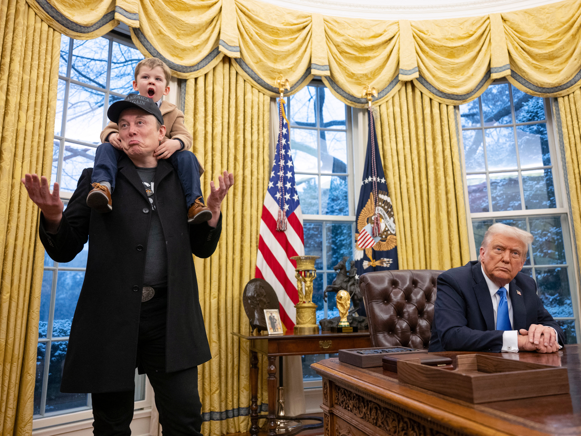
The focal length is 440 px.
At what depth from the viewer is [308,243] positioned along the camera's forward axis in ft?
13.5

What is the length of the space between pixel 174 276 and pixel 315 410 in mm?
2770

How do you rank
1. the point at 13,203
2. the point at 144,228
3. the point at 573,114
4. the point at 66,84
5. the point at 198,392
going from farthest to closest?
the point at 573,114, the point at 66,84, the point at 13,203, the point at 198,392, the point at 144,228

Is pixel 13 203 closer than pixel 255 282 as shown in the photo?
Yes

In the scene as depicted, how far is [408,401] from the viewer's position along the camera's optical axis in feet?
2.58

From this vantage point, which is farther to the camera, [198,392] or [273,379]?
[273,379]

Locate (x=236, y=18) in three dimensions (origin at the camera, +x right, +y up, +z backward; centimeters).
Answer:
(-46, 170, -382)

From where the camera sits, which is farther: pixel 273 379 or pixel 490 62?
pixel 490 62

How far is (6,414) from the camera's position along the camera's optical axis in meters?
2.52

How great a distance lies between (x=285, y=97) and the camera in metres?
4.05

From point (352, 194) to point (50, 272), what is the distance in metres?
2.59

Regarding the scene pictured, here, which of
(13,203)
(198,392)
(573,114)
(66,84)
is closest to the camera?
(198,392)

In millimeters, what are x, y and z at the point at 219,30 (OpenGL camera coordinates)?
(-593, 1568, -3756)

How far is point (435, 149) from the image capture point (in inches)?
163

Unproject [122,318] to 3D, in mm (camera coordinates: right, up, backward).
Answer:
(-501, -301, -1349)

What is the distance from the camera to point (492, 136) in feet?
14.4

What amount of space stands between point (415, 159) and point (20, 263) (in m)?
3.19

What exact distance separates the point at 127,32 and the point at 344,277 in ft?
8.61

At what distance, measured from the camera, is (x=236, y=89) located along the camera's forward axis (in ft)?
12.7

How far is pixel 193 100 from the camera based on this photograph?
12.0 feet

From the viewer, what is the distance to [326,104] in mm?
4449

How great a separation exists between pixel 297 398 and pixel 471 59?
345 cm

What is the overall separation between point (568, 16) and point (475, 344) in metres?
3.94
